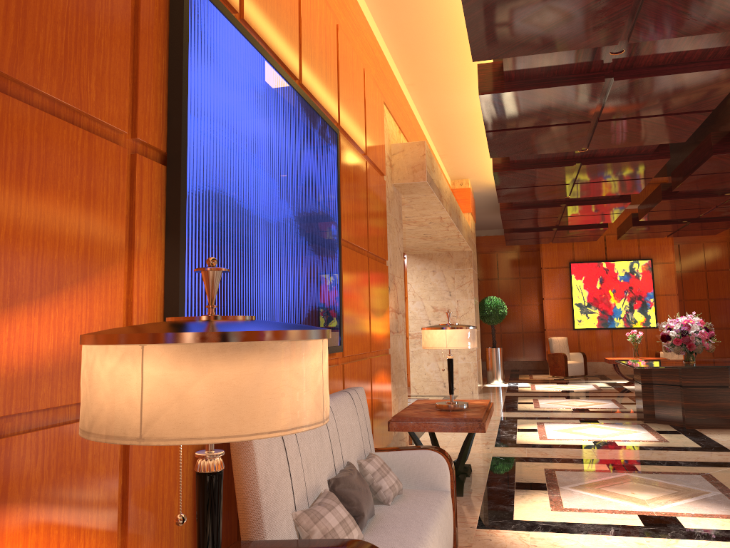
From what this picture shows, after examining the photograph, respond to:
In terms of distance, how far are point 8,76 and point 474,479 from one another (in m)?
4.80

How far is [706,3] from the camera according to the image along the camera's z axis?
4032 mm

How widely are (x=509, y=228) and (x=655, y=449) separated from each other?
7.89 meters

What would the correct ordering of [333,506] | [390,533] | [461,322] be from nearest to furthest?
[333,506], [390,533], [461,322]

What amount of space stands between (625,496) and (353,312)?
2.44 metres

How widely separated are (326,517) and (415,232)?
7.54 m

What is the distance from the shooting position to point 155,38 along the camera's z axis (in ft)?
7.07

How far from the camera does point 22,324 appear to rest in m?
1.51

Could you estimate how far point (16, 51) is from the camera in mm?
1540

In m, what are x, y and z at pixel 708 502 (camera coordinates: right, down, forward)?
(2.43, 1.79, 4.46)

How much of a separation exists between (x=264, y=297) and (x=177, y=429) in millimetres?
1861

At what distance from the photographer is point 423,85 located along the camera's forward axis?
302 inches

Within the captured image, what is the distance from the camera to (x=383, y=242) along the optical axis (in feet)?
18.6

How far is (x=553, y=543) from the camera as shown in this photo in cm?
370

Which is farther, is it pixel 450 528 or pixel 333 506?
pixel 450 528

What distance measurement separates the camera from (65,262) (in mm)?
1670

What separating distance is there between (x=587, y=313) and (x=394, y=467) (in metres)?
13.6

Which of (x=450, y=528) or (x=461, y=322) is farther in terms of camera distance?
(x=461, y=322)

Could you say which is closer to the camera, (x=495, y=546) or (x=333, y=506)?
(x=333, y=506)

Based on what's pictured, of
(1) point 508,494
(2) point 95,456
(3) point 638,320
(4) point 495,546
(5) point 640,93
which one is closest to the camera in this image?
(2) point 95,456

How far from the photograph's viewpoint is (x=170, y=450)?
211 centimetres

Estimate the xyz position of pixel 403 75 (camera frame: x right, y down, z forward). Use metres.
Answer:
(0.45, -2.01, 7.33)

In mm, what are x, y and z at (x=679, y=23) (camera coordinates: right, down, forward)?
(2137, -1529, 4300)
